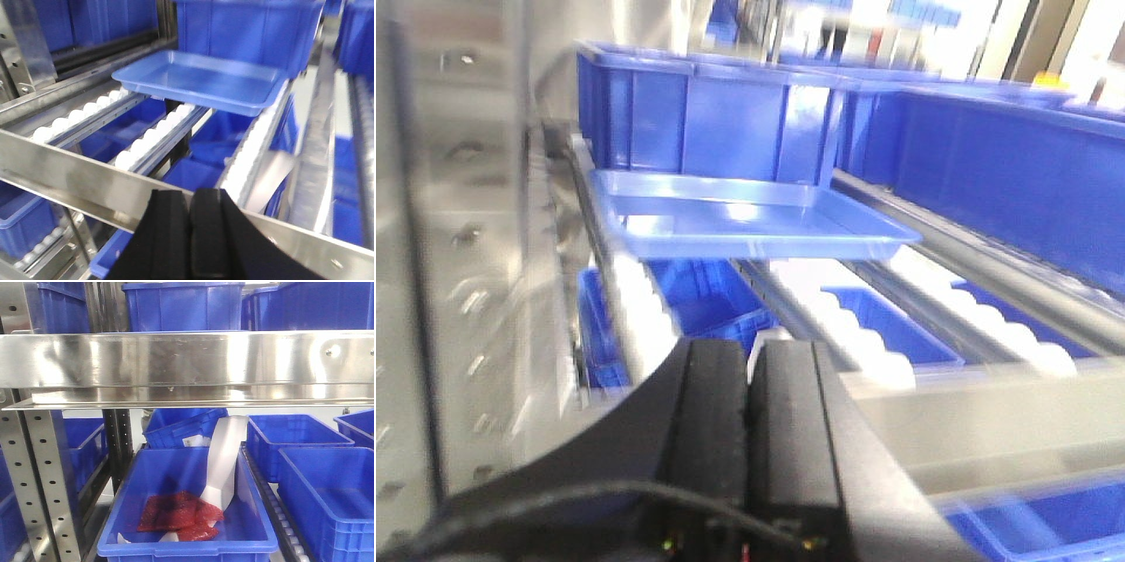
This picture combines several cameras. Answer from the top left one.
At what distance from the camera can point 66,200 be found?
1.356ft

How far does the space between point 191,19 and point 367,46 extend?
0.43m

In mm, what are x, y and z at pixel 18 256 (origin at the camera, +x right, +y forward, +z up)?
(-465, 806, -347)

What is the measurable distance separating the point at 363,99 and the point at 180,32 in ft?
1.51

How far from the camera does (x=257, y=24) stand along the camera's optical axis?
669 millimetres

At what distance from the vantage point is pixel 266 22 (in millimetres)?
658

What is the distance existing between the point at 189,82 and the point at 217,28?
155mm

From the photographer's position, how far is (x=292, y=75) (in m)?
0.69

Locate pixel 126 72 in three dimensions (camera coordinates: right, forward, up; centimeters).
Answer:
(-13.2, 63.7, 13.0)

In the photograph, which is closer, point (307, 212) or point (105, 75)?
point (307, 212)

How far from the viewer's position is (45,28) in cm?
76.9

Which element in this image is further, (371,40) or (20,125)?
(371,40)

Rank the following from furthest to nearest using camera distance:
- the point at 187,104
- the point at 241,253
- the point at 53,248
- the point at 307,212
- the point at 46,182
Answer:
the point at 53,248 > the point at 187,104 > the point at 46,182 > the point at 307,212 > the point at 241,253

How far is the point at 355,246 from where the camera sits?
246 millimetres

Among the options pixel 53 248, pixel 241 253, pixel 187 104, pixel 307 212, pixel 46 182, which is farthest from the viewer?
pixel 53 248

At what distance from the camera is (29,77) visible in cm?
50.8

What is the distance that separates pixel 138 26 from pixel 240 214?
0.97 metres

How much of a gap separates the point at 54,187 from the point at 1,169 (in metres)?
0.10

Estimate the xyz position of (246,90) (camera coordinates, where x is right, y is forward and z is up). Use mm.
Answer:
(133, 637, 90)

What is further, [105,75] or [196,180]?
[196,180]

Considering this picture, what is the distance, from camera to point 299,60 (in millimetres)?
670

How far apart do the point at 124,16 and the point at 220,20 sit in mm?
344

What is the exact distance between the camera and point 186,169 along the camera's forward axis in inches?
40.80
